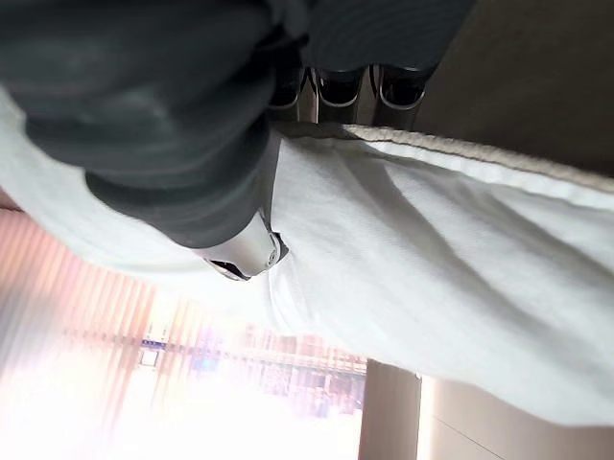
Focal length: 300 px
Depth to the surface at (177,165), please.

The camera is 7.2 cm from the surface at (177,165).

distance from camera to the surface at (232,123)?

The depth is 7.3 cm.

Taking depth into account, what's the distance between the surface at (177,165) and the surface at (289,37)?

approx 4.2 cm

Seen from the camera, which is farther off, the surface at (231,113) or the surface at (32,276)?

the surface at (32,276)

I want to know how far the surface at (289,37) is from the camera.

7.5 cm from the camera.

